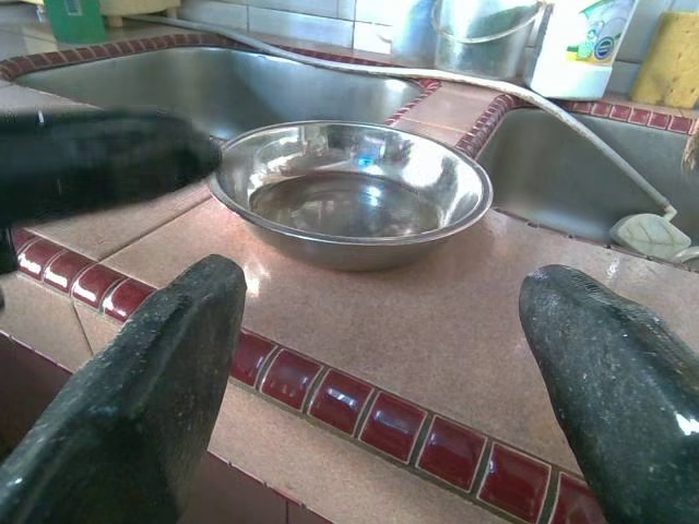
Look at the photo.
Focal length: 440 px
nearer to lens (the bowl at (351, 191) / the point at (619, 36))	the bowl at (351, 191)
the point at (494, 271) depth value	8.4 in
spatial distance the point at (439, 30) to the point at (277, 131)	13.1 in
depth difference (the point at (354, 84) farther than the point at (277, 131))	12.6 in
the point at (439, 30) to the point at (463, 491) depth separation	14.8 in
direct distance the point at (354, 84)–the bowl at (351, 191)	14.6 in
camera-to-point at (369, 216) distance	9.8 in
